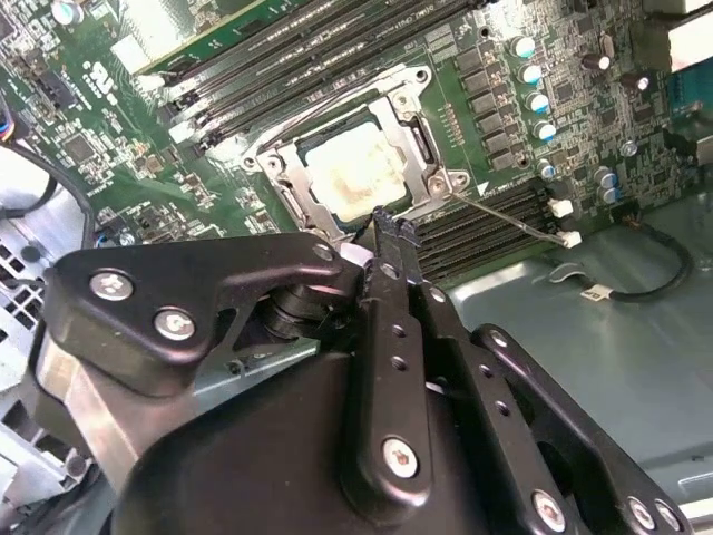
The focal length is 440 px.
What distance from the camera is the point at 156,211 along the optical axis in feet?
0.79

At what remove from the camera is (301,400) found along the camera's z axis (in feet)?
0.24

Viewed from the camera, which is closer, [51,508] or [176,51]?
[176,51]

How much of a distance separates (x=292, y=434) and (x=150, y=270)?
1.48 inches

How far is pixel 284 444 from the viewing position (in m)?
0.06

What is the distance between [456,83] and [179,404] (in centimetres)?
18.7

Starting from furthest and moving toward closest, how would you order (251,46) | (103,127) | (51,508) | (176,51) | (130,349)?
(51,508)
(103,127)
(251,46)
(176,51)
(130,349)

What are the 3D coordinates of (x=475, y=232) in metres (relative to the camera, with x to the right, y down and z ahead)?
(0.066, -0.018, 0.243)

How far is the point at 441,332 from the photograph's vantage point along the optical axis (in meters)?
0.11

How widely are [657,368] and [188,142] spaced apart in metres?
0.22

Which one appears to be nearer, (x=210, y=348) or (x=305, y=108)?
(x=210, y=348)

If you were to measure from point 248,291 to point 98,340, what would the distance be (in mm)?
32

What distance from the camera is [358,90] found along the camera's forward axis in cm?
20.5

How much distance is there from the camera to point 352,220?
0.23m

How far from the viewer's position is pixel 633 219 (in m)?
0.23

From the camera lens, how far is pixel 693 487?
5.46 inches

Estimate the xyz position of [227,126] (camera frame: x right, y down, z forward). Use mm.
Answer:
(-61, -67, 213)
